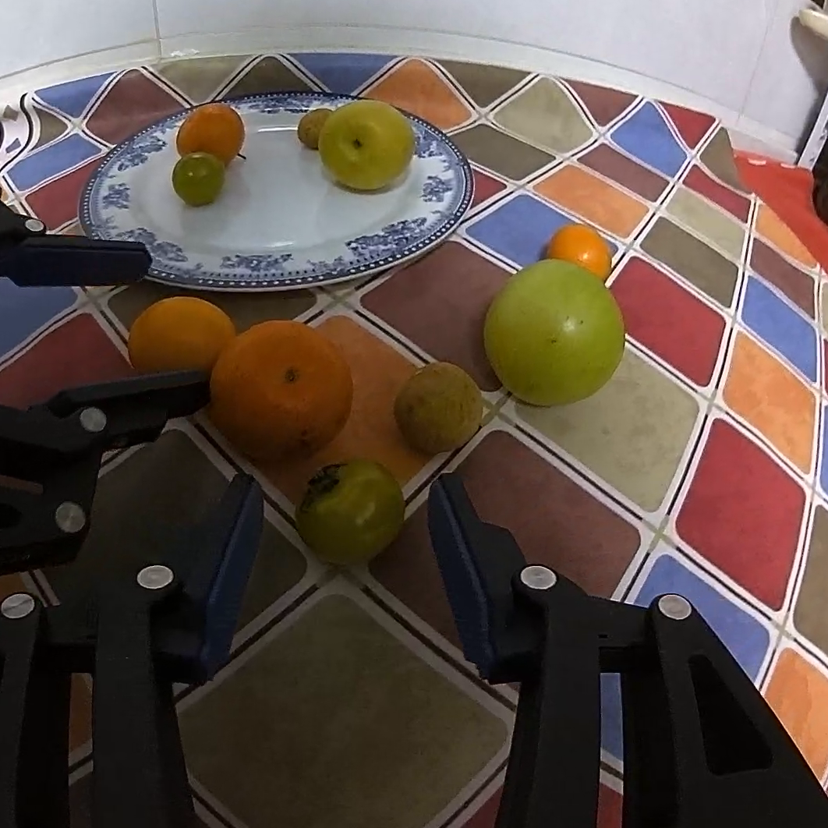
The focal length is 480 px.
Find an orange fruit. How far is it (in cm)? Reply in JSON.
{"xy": [280, 384], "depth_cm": 12.8}
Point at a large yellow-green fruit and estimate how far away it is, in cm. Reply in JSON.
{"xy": [553, 324], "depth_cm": 13.8}
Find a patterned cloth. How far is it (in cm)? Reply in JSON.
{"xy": [751, 468], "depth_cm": 14.6}
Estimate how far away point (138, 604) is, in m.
0.065
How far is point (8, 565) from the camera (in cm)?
7.7
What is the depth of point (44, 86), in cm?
29.9
